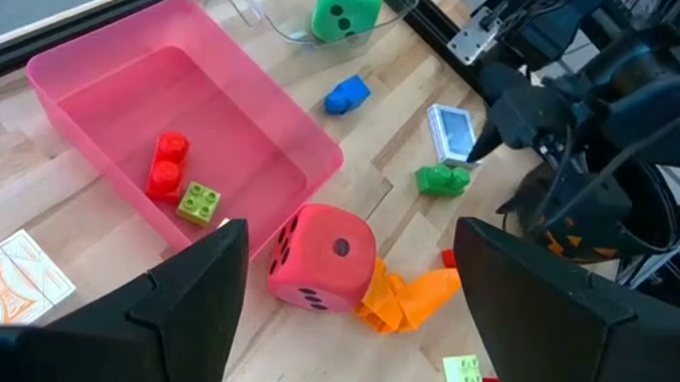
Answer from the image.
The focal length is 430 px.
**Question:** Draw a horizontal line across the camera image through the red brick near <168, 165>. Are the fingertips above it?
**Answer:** No.

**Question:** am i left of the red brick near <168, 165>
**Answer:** No.

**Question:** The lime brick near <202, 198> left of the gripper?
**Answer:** Yes.

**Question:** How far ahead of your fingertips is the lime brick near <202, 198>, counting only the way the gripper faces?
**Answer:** ~11.1 inches.

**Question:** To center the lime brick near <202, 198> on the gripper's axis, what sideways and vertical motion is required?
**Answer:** 4.8 inches left; 4.8 inches down.

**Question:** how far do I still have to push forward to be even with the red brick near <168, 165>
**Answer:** ~11.0 inches.

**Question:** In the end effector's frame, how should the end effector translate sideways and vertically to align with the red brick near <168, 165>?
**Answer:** 5.9 inches left; 3.4 inches down.

